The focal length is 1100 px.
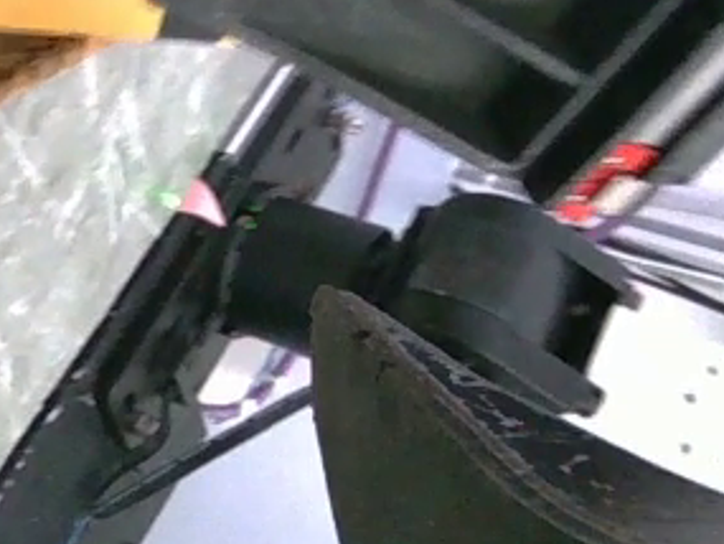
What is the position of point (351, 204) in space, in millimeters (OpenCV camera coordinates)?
(-8, -37, 617)

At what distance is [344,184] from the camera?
594mm

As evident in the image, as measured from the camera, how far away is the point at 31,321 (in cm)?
36.3

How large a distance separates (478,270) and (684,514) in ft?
1.11

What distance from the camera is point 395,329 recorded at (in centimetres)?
12.8

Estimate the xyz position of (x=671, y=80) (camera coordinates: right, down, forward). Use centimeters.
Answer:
(5.2, -3.4, 20.8)

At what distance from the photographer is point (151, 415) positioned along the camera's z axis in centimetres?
44.6

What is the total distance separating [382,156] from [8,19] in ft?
1.51

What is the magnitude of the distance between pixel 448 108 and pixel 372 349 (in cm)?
10.9

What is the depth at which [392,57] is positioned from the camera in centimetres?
21.4

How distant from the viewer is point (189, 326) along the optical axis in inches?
17.96

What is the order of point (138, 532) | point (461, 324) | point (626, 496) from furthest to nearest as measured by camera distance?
point (138, 532) → point (461, 324) → point (626, 496)

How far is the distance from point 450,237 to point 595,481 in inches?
13.48

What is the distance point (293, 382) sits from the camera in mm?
517

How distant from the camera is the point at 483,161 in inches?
8.75

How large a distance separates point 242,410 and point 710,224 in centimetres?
39.5

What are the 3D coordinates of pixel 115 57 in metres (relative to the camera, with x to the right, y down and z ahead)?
(-0.082, -0.072, 0.361)

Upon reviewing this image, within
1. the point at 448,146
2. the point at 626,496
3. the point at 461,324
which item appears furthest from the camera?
the point at 461,324

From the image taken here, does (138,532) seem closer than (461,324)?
No

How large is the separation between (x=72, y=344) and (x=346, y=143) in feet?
0.73

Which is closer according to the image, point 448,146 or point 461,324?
point 448,146

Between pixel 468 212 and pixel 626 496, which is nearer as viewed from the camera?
pixel 626 496

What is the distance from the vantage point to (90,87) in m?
0.35
